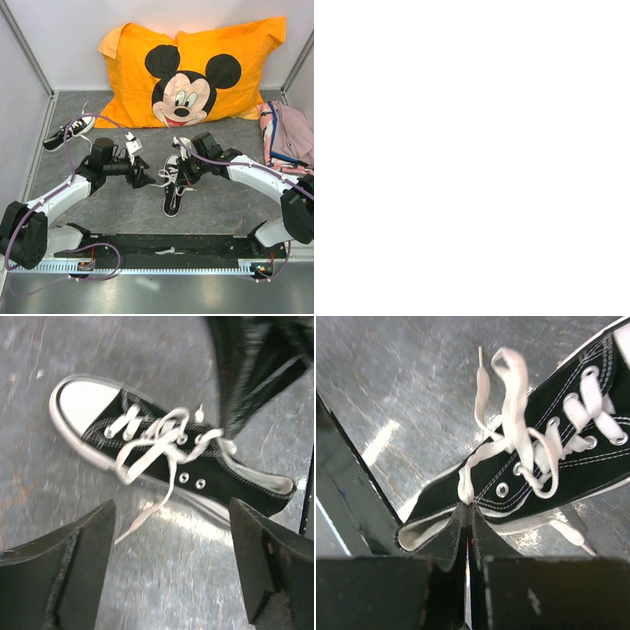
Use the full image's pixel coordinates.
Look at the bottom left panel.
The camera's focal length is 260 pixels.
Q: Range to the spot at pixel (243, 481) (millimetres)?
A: 244 millimetres
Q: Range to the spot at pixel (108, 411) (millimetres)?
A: 249 millimetres
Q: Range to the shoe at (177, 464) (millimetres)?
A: 247 millimetres
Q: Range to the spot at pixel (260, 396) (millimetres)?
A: 189 millimetres
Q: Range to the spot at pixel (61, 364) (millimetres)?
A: 304 millimetres
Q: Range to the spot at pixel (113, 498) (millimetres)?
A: 267 millimetres
